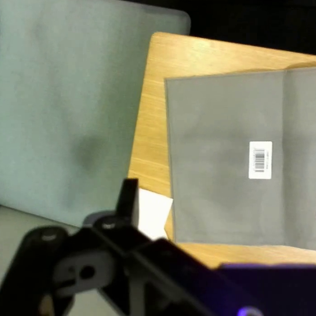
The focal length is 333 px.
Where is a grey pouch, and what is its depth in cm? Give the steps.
Position in the image: (308, 139)
Edge pixels: (291, 69), (303, 248)
Span in pixels = √((303 - 291)² + (248 - 69)²) = 179 px
Actual span ≈ 26.8 cm
Distance from the camera = focal length × actual span / span in pixels = 333 × 26.8 / 179 = 49.9 cm
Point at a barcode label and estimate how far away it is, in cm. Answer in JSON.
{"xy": [260, 160], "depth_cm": 49.7}
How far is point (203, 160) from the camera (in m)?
0.52
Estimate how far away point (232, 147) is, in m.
0.50
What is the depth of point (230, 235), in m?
0.53
